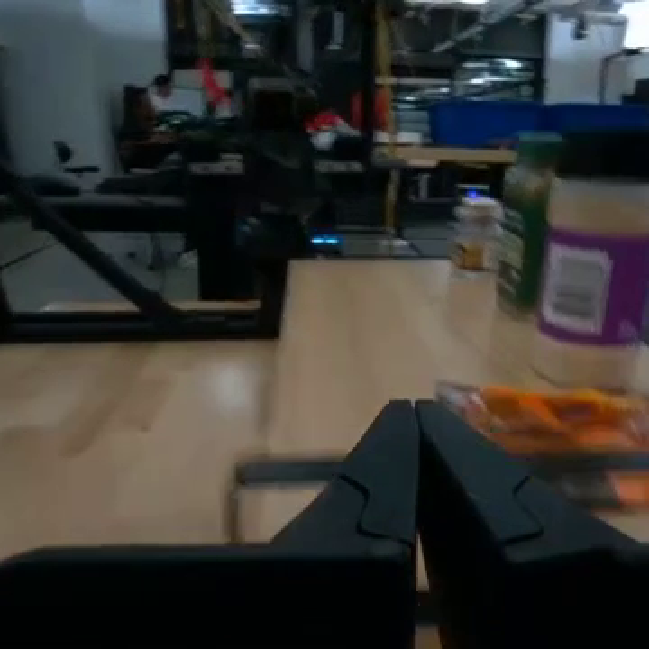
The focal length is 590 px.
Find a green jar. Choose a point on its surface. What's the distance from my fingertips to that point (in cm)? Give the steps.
Where the fingertips would meet: pixel (424, 426), depth ≈ 10.9 cm
Green jar: pixel (538, 150), depth ≈ 33.2 cm
Ahead = object depth - fingertip depth = 33.2 - 10.9 = 22.3 cm
Right of the fingertips ≈ 8.7 cm
Down from the fingertips ≈ -11.9 cm
Straight-line distance = √(ahead² + right² + down²) = √(22.3² + 8.7² + (-11.9)²) = 26.7 cm
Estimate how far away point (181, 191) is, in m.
1.135
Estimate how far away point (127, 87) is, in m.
5.441
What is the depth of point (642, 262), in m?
0.242
